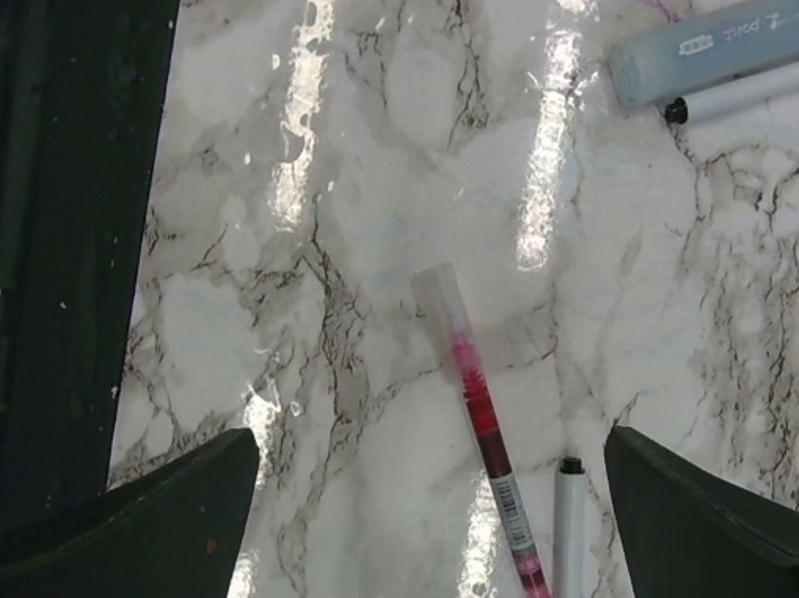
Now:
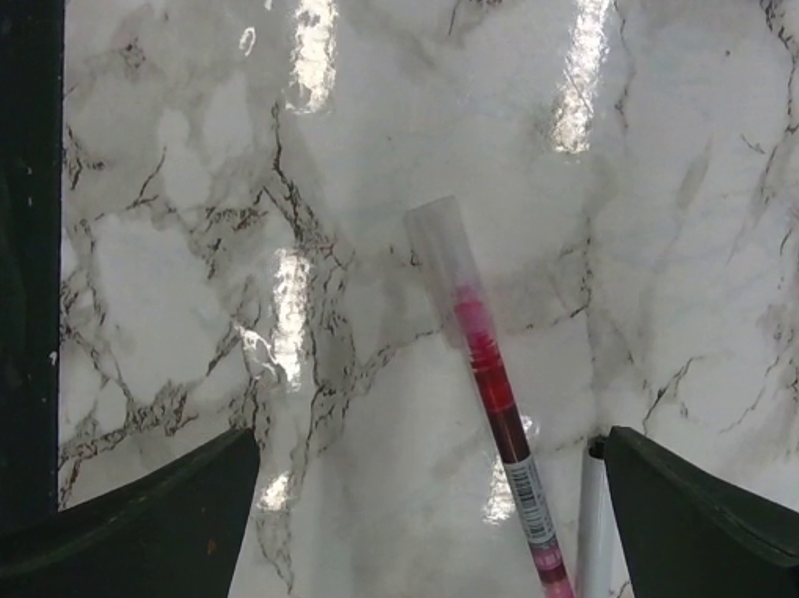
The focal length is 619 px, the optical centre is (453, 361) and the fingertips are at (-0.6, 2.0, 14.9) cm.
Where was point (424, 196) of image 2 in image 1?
[428, 263]
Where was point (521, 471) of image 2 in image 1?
[505, 485]
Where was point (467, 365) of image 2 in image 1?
[460, 396]
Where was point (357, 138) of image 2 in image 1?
[377, 220]
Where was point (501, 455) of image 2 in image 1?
[488, 472]
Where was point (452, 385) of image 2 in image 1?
[448, 414]
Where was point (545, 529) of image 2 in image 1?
[526, 537]
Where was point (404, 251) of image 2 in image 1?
[411, 306]
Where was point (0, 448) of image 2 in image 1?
[57, 471]
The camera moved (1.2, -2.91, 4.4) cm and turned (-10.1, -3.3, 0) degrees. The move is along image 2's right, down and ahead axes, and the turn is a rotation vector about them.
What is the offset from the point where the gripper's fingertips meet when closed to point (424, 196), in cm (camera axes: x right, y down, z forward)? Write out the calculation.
In image 1: (428, 263)
Lens distortion: small
Without the rotation = (428, 263) rotated by (10.1, 3.3, 0) degrees = (463, 147)
Parallax in y = 147 - 196 = -49 px
Pixels from centre = 147 - 361 = -214 px
Depth = (focal length * move down - pixels from centre * move ahead) / parallax = (619 * (-2.91) - (-214) * 4.4) / (-49) = (-1801.29 - (-941.6)) / (-49) = -859.69 / (-49) = 17.5 cm
Right of the camera = (x - centre x) * depth / focal length = (424 - 453) * 17.5 / 619 = -0.8 cm
Down from the camera = (y - centre y) * depth / focal length = (196 - 361) * 17.5 / 619 = -4.7 cm
Offset = (right, down, depth) - fingertips = (-0.8, -4.7, 17.5) - (-0.6, 2.0, 14.9) = (-0.2, -6.7, 2.6) cm
Would closing now pinch that exact spot? no
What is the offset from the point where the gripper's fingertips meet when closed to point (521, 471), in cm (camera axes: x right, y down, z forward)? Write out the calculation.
In image 1: (505, 485)
Lens distortion: small
Without the rotation = (505, 485) rotated by (10.1, 3.3, 0) degrees = (540, 375)
Parallax in y = 375 - 471 = -96 px
Pixels from centre = 375 - 361 = 14 px
Depth = (focal length * move down - pixels from centre * move ahead) / parallax = (619 * (-2.91) - 14 * 4.4) / (-96) = (-1801.29 - 61.6) / (-96) = -1862.89 / (-96) = 19.4 cm
Right of the camera = (x - centre x) * depth / focal length = (521 - 453) * 19.4 / 619 = 2.1 cm
Down from the camera = (y - centre y) * depth / focal length = (471 - 361) * 19.4 / 619 = 3.4 cm
Offset = (right, down, depth) - fingertips = (2.1, 3.4, 19.4) - (-0.6, 2.0, 14.9) = (2.7, 1.4, 4.5) cm
Would closing now pinch that exact spot? no
